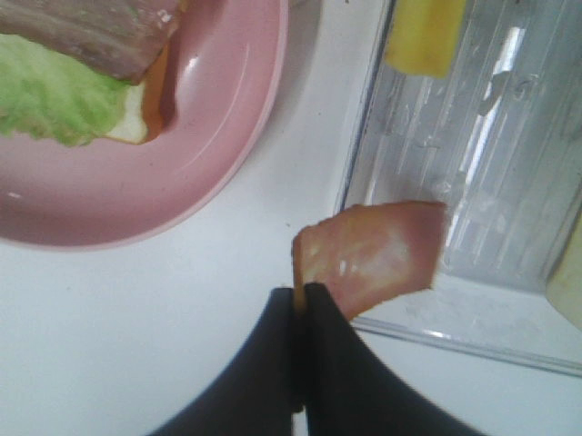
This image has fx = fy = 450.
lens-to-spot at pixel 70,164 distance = 21 cm
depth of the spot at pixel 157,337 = 24 cm
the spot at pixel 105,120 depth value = 18 cm
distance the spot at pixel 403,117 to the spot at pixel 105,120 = 12 cm
